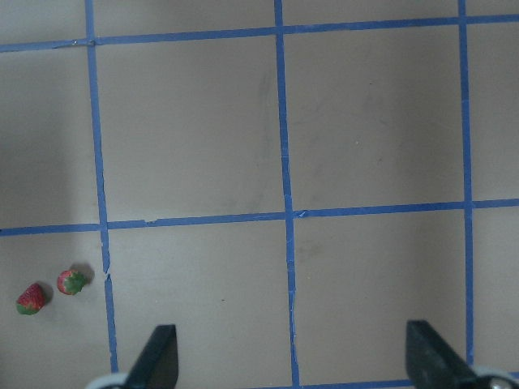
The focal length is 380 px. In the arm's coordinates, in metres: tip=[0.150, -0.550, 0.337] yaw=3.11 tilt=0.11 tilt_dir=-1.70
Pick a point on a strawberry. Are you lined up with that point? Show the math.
Strawberry: pixel (29, 303)
Spot straight below the gripper: (270, 240)
Error right in the image ≈ -0.305 m
Error up in the image ≈ -0.071 m
Image right, in the arm's axes = (cos(yaw), sin(yaw)) = (cos(3.11), sin(3.11)) = (-1.000, 0.032)
Image up, in the arm's axes = (-sin(yaw), cos(yaw)) = (-0.032, -1.000)
Move = error right × image right + error up × image up = -0.305 × (-1.000, 0.032) + (-0.071) × (-0.032, -1.000) = (0.307, 0.061) m
Target = tip + move = (0.150, -0.550) + (0.307, 0.061) = (0.457, -0.489) m
Length of the move = √(0.307² + 0.061²) = 0.313 m
Lined up (within 0.02 m)? 0.313 ≥ 0.02, so no
